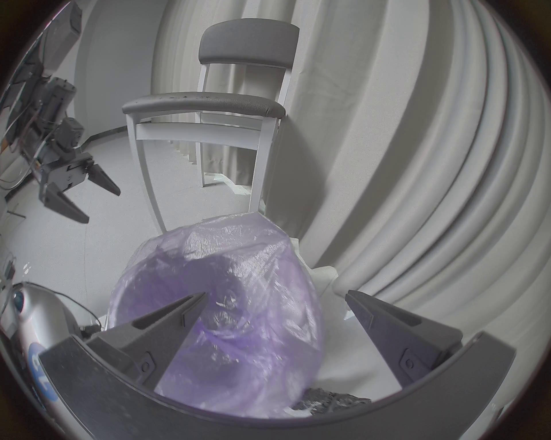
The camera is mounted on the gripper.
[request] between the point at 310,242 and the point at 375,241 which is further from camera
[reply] the point at 310,242
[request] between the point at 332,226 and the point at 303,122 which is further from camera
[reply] the point at 332,226
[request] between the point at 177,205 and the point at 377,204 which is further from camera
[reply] the point at 177,205
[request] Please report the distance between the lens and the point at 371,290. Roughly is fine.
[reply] ~0.32 m
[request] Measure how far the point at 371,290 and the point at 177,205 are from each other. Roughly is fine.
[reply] ~0.80 m
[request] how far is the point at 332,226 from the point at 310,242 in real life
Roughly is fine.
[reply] ~0.11 m
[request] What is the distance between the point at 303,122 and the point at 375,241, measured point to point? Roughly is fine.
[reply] ~0.33 m
